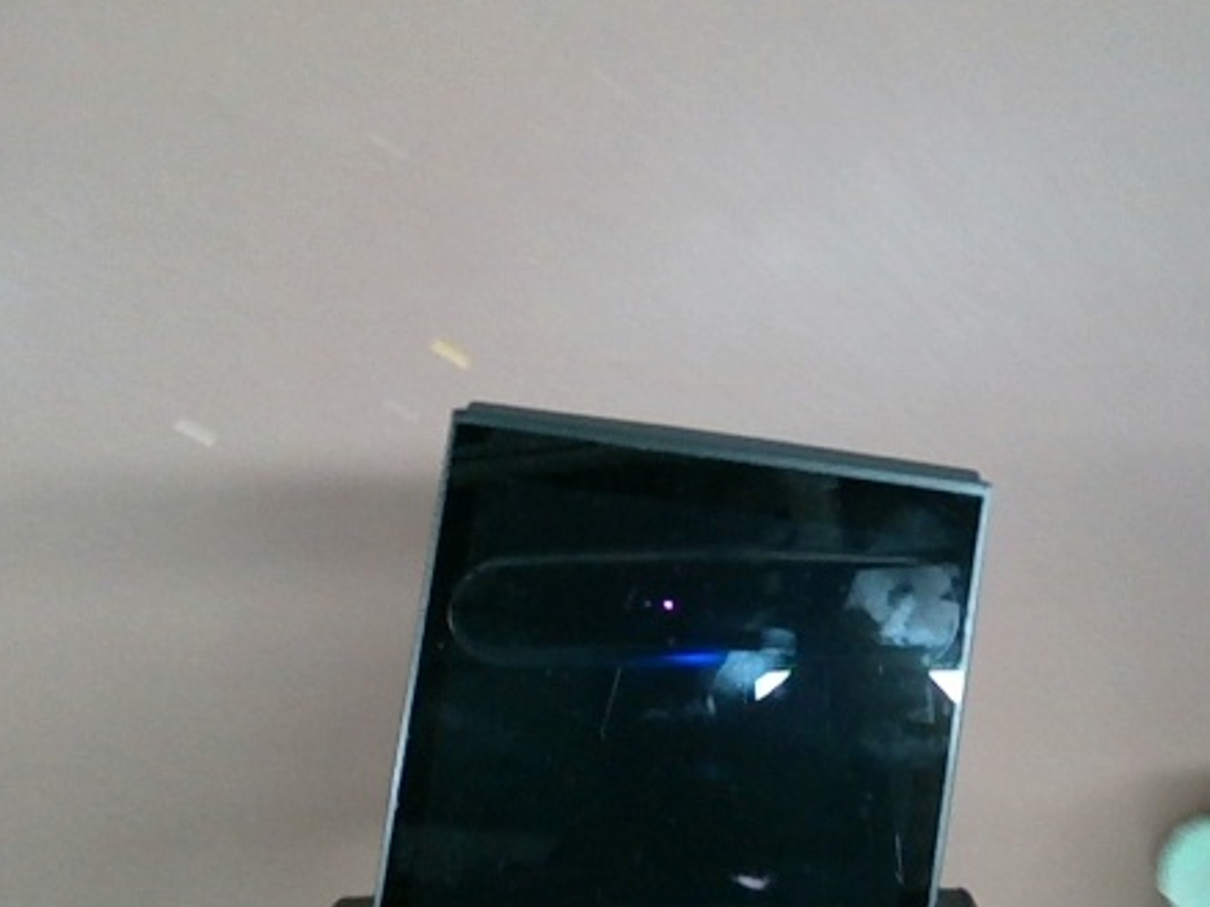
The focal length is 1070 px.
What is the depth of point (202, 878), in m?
0.344
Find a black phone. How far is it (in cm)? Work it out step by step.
Position in the image: (682, 715)
Edge pixels: (407, 715), (947, 795)
Size in the image = sqrt((947 - 407)**2 + (795 - 715)**2) = 546 px
Physical size ~ 7.0 cm
Distance = focal length * physical size / size in the image = 1070 * 7.0 / 546 = 13.7 cm
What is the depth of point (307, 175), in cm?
31.1
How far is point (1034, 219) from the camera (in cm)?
31.9
